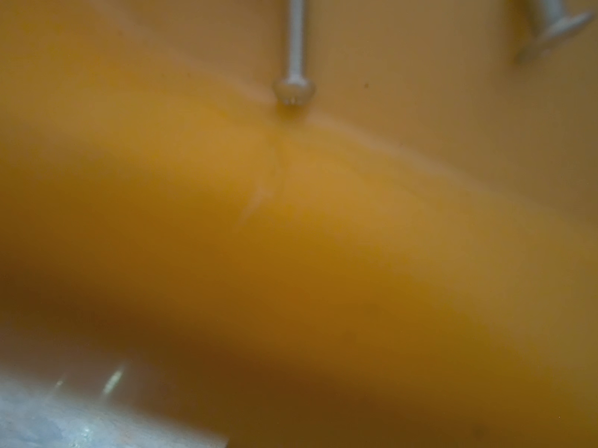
the point at (x=21, y=21) observed depth ... 6.4 cm
the point at (x=529, y=87) observed depth ... 6.1 cm
the point at (x=74, y=71) observed depth ... 6.6 cm
the point at (x=123, y=71) observed depth ... 6.6 cm
the point at (x=48, y=26) observed depth ... 6.4 cm
the point at (x=192, y=41) observed depth ... 6.3 cm
distance from camera to the point at (x=31, y=24) ... 6.4 cm
